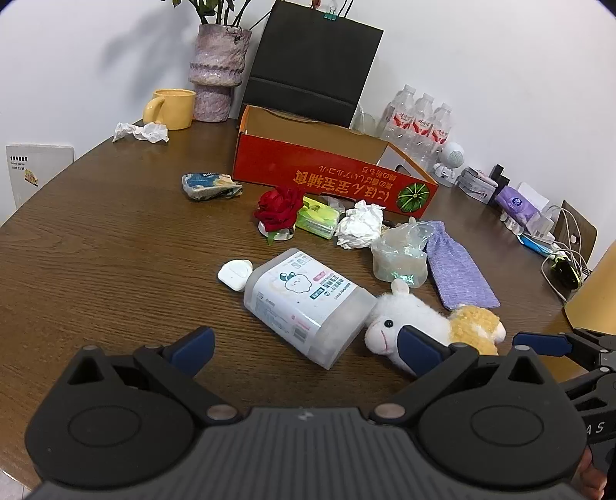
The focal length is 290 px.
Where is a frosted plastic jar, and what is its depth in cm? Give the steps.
Pixel: (308, 304)
Edge pixels: (261, 265), (354, 338)
Size in pixels = √((354 - 261)² + (338 - 265)²) = 118 px
Actual size ≈ 8.4 cm
Depth = focal length · actual size / size in pixels = 290 · 8.4 / 118 = 20.6 cm
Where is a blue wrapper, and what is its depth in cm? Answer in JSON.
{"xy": [210, 185], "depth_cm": 31.8}
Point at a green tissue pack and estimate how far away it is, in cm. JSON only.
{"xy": [318, 217], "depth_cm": 32.9}
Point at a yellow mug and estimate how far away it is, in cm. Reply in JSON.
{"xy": [171, 108], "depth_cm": 47.3}
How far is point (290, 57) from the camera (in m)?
0.517
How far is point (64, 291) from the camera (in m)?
0.175
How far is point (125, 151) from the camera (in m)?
0.387
